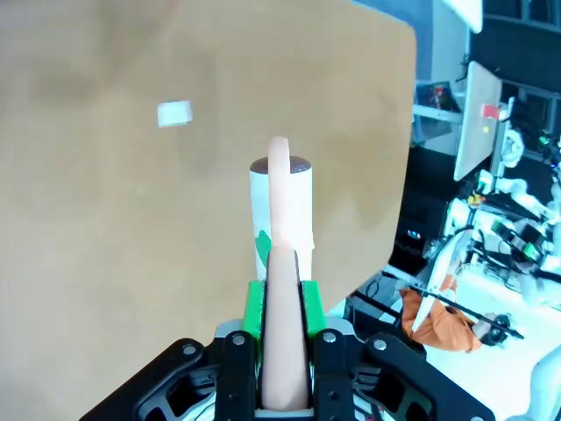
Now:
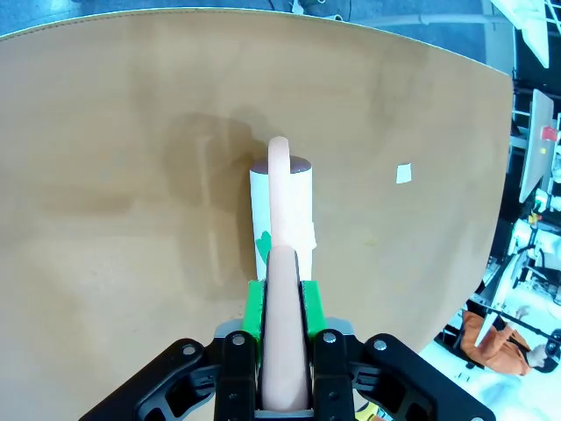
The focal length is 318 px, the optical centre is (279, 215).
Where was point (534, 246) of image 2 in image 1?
[472, 226]
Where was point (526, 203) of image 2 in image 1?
[465, 183]
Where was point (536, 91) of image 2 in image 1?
[472, 64]
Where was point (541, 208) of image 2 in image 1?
[485, 189]
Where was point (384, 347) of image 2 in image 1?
on the gripper
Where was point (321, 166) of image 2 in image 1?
[37, 105]
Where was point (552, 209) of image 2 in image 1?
[498, 190]
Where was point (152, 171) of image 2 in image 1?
out of view
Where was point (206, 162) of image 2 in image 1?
out of view
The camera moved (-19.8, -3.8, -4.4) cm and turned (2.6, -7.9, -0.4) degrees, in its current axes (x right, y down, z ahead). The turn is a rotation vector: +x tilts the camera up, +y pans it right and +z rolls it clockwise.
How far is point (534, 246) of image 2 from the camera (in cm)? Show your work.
In image 1: (472, 226)
Lens distortion: too large to triangulate
Depth by eye ≈ 133.2 cm
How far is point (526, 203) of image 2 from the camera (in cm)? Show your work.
In image 1: (465, 183)
Lens distortion: too large to triangulate
Depth by eye ≈ 154.1 cm
